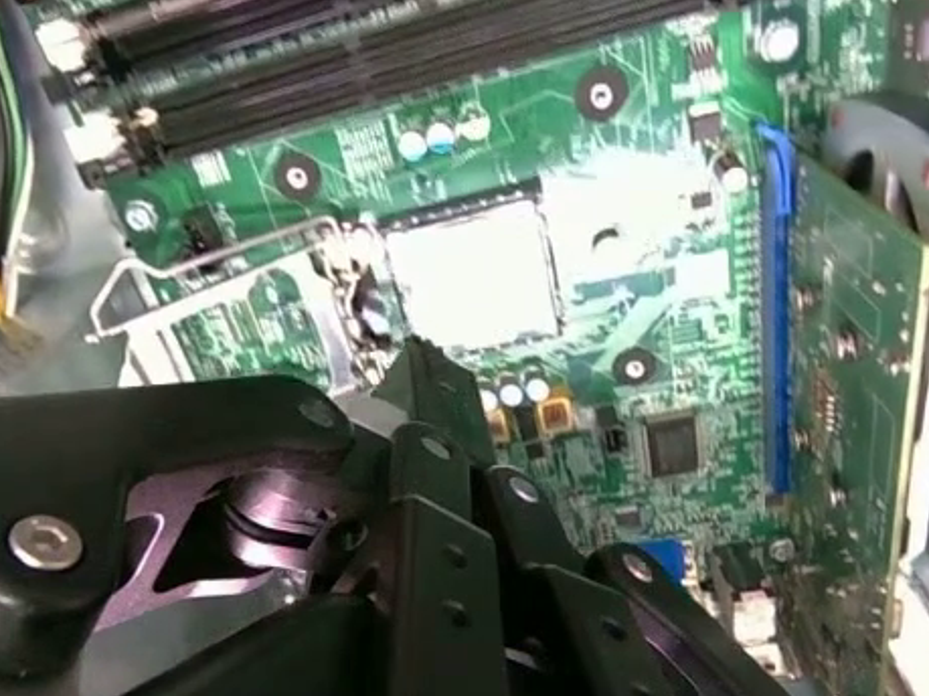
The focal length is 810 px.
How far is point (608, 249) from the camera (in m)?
0.206
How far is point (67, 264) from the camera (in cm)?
23.0
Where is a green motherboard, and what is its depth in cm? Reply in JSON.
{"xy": [561, 205], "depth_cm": 20.1}
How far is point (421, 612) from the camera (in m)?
0.082
